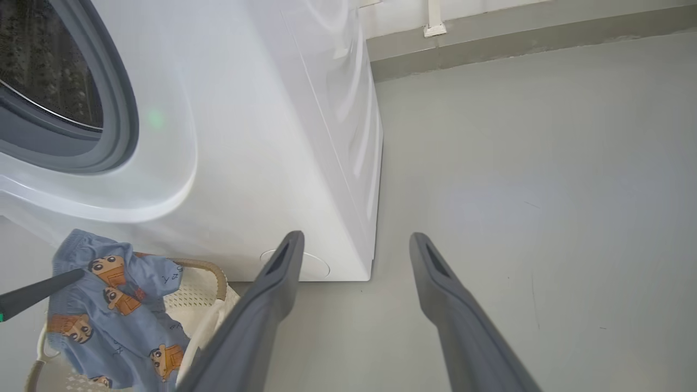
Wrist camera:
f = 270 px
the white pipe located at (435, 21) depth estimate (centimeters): 81.1
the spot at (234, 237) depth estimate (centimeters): 34.6
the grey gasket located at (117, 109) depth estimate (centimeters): 23.8
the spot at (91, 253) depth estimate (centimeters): 31.9
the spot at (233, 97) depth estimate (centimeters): 19.2
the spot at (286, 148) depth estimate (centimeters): 22.0
